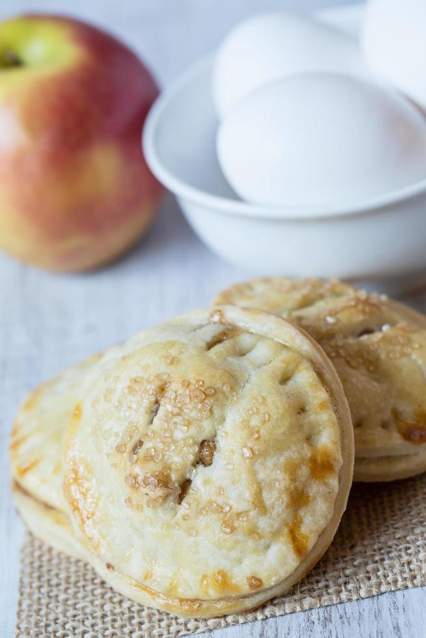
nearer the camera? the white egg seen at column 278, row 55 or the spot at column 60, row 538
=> The spot at column 60, row 538
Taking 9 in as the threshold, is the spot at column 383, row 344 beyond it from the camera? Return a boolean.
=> True
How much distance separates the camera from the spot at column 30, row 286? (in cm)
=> 48 cm
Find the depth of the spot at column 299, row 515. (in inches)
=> 12 in
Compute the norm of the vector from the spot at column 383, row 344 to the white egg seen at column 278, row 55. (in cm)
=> 12 cm
